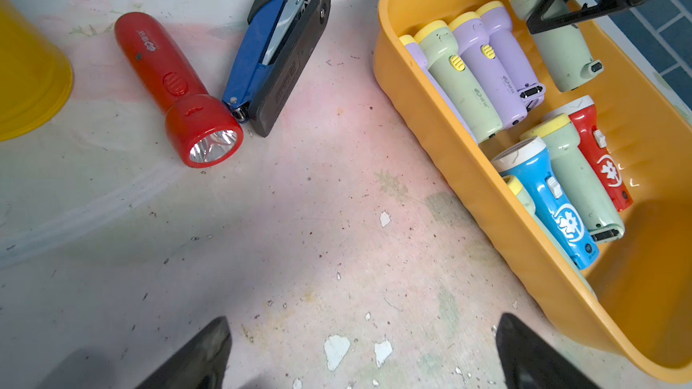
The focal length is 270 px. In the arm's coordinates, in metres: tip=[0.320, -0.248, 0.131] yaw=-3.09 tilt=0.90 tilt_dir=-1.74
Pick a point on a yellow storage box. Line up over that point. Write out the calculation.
Yellow storage box: at (466, 174)
Going straight down, the gripper lands at: (320, 302)
Offset right in the picture: about 0.114 m
Offset up in the picture: about 0.092 m
Picture right, in the arm's axes = (cos(yaw), sin(yaw)) = (cos(-3.09), sin(-3.09)) = (-0.999, -0.052)
Picture up, in the arm's axes = (-sin(yaw), cos(yaw)) = (0.052, -0.999)
Move = offset right * picture right + offset up * picture up = 0.114 * (-0.999, -0.052) + 0.092 * (0.052, -0.999) = (-0.109, -0.098) m
Target = tip + move = (0.320, -0.248) + (-0.109, -0.098) = (0.211, -0.346) m
Distance to move = sqrt((-0.109)^2 + (-0.098)^2) = 0.147 m
Already lined up (within 0.02 m)? 0.147 >= 0.02, so no
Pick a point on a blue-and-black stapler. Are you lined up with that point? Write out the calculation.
Blue-and-black stapler: at (274, 54)
Going straight down, the gripper lands at: (320, 302)
Offset right in the picture: about -0.056 m
Offset up in the picture: about 0.186 m
Picture right, in the arm's axes = (cos(yaw), sin(yaw)) = (cos(-3.09), sin(-3.09)) = (-0.999, -0.052)
Picture up, in the arm's axes = (-sin(yaw), cos(yaw)) = (0.052, -0.999)
Move = offset right * picture right + offset up * picture up = -0.056 * (-0.999, -0.052) + 0.186 * (0.052, -0.999) = (0.066, -0.183) m
Target = tip + move = (0.320, -0.248) + (0.066, -0.183) = (0.386, -0.431) m
Distance to move = sqrt(0.066^2 + (-0.183)^2) = 0.195 m
Lined up (within 0.02 m)? 0.195 >= 0.02, so no
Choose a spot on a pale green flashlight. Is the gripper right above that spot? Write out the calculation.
Pale green flashlight: at (564, 54)
Going straight down, the gripper lands at: (320, 302)
Offset right in the picture: about 0.227 m
Offset up in the picture: about 0.215 m
Picture right, in the arm's axes = (cos(yaw), sin(yaw)) = (cos(-3.09), sin(-3.09)) = (-0.999, -0.052)
Picture up, in the arm's axes = (-sin(yaw), cos(yaw)) = (0.052, -0.999)
Move = offset right * picture right + offset up * picture up = 0.227 * (-0.999, -0.052) + 0.215 * (0.052, -0.999) = (-0.216, -0.227) m
Target = tip + move = (0.320, -0.248) + (-0.216, -0.227) = (0.104, -0.475) m
Distance to move = sqrt((-0.216)^2 + (-0.227)^2) = 0.313 m
Lined up (within 0.02 m)? 0.313 >= 0.02, so no
